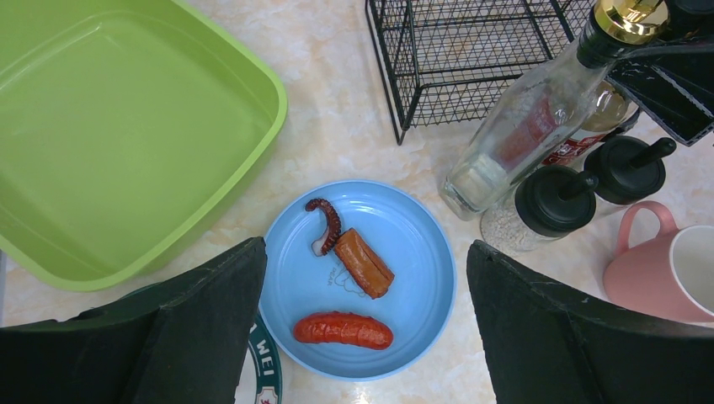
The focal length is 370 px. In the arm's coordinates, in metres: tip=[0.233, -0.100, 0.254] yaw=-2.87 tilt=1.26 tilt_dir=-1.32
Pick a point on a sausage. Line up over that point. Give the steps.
Sausage: pixel (350, 328)
Spot straight below the gripper: (350, 309)
Error right in the picture ≈ 0.000 m
Error up in the picture ≈ -0.019 m
Picture right, in the arm's axes = (cos(yaw), sin(yaw)) = (cos(-2.87), sin(-2.87)) = (-0.963, -0.268)
Picture up, in the arm's axes = (-sin(yaw), cos(yaw)) = (0.268, -0.963)
Move = error right · picture right + error up · picture up = 0.000 · (-0.963, -0.268) + (-0.019) · (0.268, -0.963) = (-0.005, 0.018) m
New position = tip + move = (0.233, -0.100) + (-0.005, 0.018) = (0.228, -0.082) m
Distance to move = √((-0.005)² + 0.018²) = 0.019 m
Lined up before moving (within 0.02 m)? 0.019 < 0.02, so yes
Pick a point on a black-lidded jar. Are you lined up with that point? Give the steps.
Black-lidded jar: pixel (544, 209)
Spot straight below the gripper: (350, 309)
Error right in the picture ≈ 0.160 m
Error up in the picture ≈ 0.072 m
Picture right, in the arm's axes = (cos(yaw), sin(yaw)) = (cos(-2.87), sin(-2.87)) = (-0.963, -0.268)
Picture up, in the arm's axes = (-sin(yaw), cos(yaw)) = (0.268, -0.963)
Move = error right · picture right + error up · picture up = 0.160 · (-0.963, -0.268) + 0.072 · (0.268, -0.963) = (-0.135, -0.112) m
New position = tip + move = (0.233, -0.100) + (-0.135, -0.112) = (0.098, -0.212) m
Distance to move = √((-0.135)² + (-0.112)²) = 0.175 m
Lined up (within 0.02 m)? 0.175 ≥ 0.02, so no
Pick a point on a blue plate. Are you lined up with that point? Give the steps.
Blue plate: pixel (311, 286)
Spot straight below the gripper: (350, 309)
Error right in the picture ≈ -0.040 m
Error up in the picture ≈ 0.023 m
Picture right, in the arm's axes = (cos(yaw), sin(yaw)) = (cos(-2.87), sin(-2.87)) = (-0.963, -0.268)
Picture up, in the arm's axes = (-sin(yaw), cos(yaw)) = (0.268, -0.963)
Move = error right · picture right + error up · picture up = -0.040 · (-0.963, -0.268) + 0.023 · (0.268, -0.963) = (0.045, -0.011) m
New position = tip + move = (0.233, -0.100) + (0.045, -0.011) = (0.278, -0.111) m
Distance to move = √(0.045² + (-0.011)²) = 0.046 m
Lined up (within 0.02 m)? 0.046 ≥ 0.02, so no
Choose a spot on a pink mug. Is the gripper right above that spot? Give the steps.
Pink mug: pixel (658, 278)
Spot straight below the gripper: (350, 309)
Error right in the picture ≈ 0.269 m
Error up in the picture ≈ 0.020 m
Picture right, in the arm's axes = (cos(yaw), sin(yaw)) = (cos(-2.87), sin(-2.87)) = (-0.963, -0.268)
Picture up, in the arm's axes = (-sin(yaw), cos(yaw)) = (0.268, -0.963)
Move = error right · picture right + error up · picture up = 0.269 · (-0.963, -0.268) + 0.020 · (0.268, -0.963) = (-0.254, -0.091) m
New position = tip + move = (0.233, -0.100) + (-0.254, -0.091) = (-0.021, -0.191) m
Distance to move = √((-0.254)² + (-0.091)²) = 0.270 m
Lined up (within 0.02 m)? 0.270 ≥ 0.02, so no
